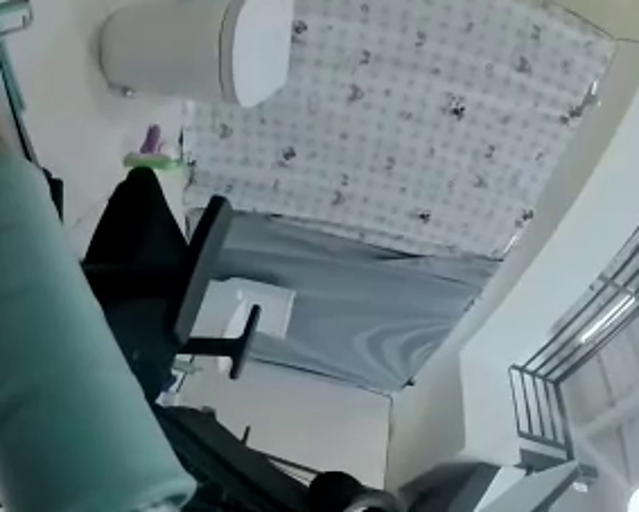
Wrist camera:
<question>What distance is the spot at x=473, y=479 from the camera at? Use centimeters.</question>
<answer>262.1</answer>
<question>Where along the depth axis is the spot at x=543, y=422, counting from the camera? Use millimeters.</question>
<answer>3178</answer>
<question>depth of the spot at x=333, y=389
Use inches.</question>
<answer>106.3</answer>
